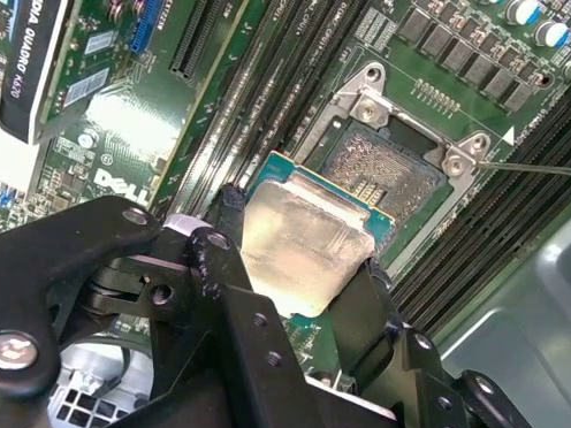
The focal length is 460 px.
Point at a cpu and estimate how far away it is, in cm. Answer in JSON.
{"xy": [305, 241], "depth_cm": 14.3}
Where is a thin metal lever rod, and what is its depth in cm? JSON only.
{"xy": [556, 169], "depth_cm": 19.5}
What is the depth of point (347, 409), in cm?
8.7
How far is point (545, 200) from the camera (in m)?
0.206
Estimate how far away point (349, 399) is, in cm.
9.0
